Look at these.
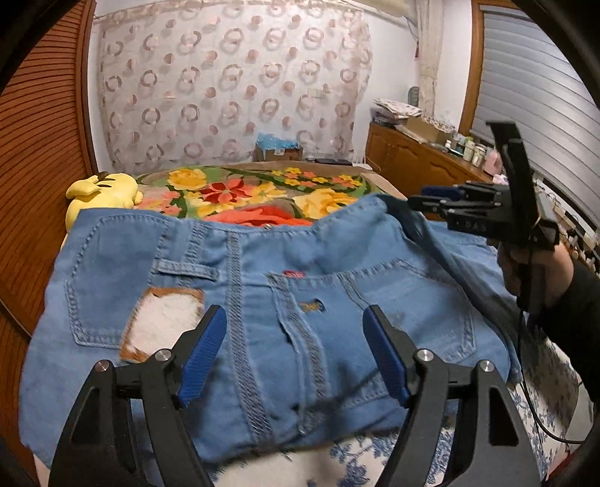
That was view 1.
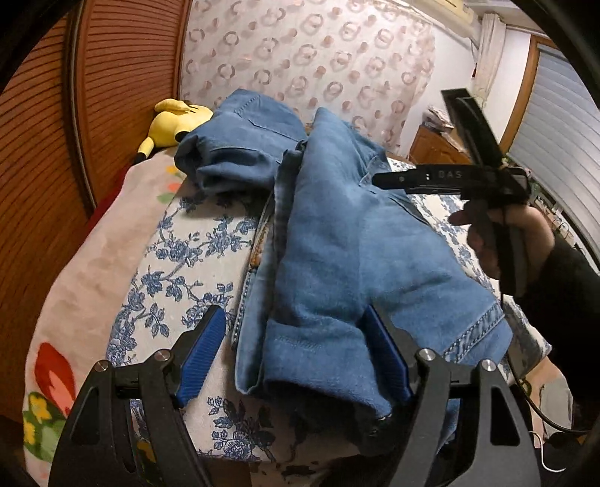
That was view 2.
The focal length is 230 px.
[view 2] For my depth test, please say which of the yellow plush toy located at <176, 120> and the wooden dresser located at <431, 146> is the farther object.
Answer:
the wooden dresser
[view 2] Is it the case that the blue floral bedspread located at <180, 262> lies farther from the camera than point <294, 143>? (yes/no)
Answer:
no
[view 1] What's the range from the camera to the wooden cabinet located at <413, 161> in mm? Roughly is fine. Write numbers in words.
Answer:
one thousand five hundred seventeen millimetres
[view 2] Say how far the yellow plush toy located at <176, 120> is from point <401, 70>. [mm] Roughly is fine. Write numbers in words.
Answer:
one thousand nine hundred forty-three millimetres
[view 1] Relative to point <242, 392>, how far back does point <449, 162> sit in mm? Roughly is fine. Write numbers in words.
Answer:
one thousand seventy-five millimetres
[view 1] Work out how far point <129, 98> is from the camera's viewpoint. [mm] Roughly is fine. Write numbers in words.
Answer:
one thousand one hundred eighteen millimetres
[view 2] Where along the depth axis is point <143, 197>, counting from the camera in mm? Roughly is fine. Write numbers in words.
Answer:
five hundred fifty-one millimetres
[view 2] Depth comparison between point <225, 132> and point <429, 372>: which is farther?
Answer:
point <225, 132>
